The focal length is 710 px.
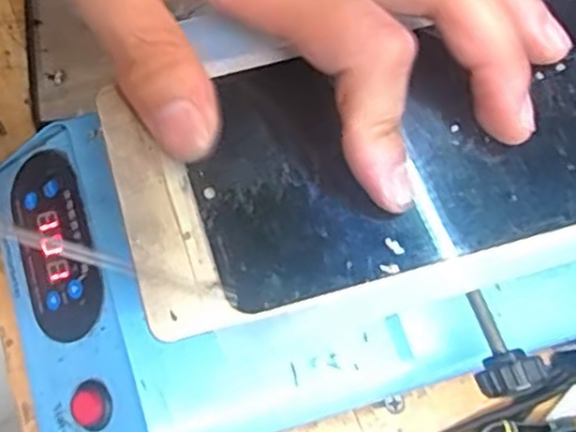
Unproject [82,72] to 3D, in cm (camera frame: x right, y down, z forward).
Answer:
(-10.7, -7.5, 35.2)

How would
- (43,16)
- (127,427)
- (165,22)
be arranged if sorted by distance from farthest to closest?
(43,16), (127,427), (165,22)

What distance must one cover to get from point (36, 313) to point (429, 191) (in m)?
0.153

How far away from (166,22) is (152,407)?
124 mm

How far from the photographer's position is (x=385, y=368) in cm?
25.2

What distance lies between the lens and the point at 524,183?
0.722ft

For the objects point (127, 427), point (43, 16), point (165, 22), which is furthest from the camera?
point (43, 16)

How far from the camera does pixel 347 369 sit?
24.9 centimetres

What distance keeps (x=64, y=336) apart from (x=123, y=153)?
9.2cm

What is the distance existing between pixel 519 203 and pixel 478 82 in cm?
3.7

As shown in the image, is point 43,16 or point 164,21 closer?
point 164,21

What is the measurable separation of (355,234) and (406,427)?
0.493ft

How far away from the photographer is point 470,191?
21.7 cm

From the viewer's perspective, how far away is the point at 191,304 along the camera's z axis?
0.635 ft

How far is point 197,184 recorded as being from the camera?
8.04 inches

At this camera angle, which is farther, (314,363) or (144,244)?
(314,363)

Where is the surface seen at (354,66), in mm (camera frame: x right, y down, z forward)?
(17, -40, 193)

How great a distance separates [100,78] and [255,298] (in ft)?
0.665

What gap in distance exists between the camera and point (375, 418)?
12.80 inches

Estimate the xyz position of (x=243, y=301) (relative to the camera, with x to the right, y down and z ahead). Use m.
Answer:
(-0.013, 0.023, 0.195)

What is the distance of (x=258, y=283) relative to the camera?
19.7 cm

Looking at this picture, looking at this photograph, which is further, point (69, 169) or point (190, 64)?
point (69, 169)

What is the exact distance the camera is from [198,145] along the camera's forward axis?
0.201 metres
